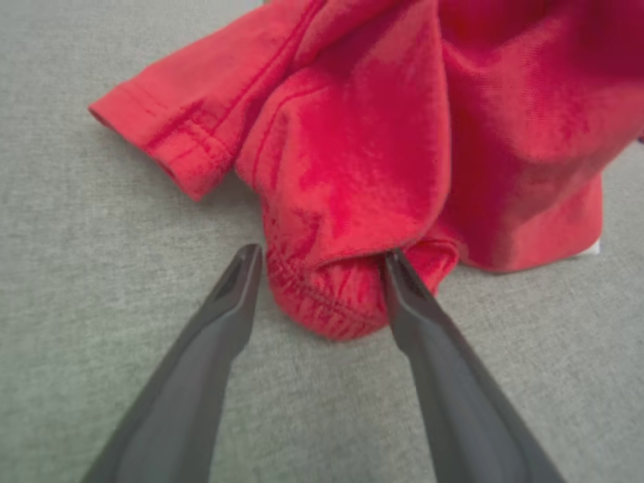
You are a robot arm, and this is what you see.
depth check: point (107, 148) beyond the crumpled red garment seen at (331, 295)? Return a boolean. true
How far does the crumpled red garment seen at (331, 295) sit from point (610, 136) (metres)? 0.085 metres
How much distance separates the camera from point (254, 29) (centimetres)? 10.3 centimetres
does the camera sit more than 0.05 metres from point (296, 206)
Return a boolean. true
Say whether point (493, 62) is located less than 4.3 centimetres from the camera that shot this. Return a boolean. false
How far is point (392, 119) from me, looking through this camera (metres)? 0.087 metres
